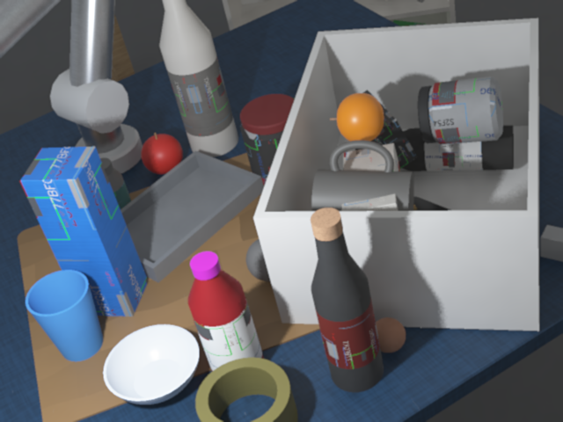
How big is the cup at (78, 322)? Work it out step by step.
Actual size ~ 11.1 cm
Edges: (44, 277), (99, 349)
Apparent size = sqrt((99 - 44)**2 + (349 - 277)**2) = 91 px
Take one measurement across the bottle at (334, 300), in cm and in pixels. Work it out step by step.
Actual size ~ 5.9 cm
Edges: (314, 305), (370, 294)
Apparent size = sqrt((370 - 314)**2 + (305 - 294)**2) = 57 px
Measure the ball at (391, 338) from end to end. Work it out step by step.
Actual size ~ 3.7 cm
Edges: (388, 318), (394, 350)
Apparent size = sqrt((394 - 388)**2 + (350 - 318)**2) = 33 px
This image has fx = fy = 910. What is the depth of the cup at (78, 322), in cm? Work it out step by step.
Depth = focal length * actual size / apparent size = 910 * 11.1 / 91 = 111.0 cm
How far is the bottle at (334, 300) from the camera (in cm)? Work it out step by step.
Depth = focal length * actual size / apparent size = 910 * 5.9 / 57 = 94.2 cm
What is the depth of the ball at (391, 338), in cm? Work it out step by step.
Depth = focal length * actual size / apparent size = 910 * 3.7 / 33 = 102.0 cm
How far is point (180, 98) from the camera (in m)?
1.344
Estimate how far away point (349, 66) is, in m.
1.302
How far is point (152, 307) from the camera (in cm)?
116.7
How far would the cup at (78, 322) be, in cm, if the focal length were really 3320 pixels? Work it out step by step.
Depth = focal length * actual size / apparent size = 3320 * 11.1 / 91 = 405.0 cm
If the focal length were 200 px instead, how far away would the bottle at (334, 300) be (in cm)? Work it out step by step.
Depth = focal length * actual size / apparent size = 200 * 5.9 / 57 = 20.7 cm
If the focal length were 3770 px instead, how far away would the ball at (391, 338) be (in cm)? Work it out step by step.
Depth = focal length * actual size / apparent size = 3770 * 3.7 / 33 = 422.7 cm
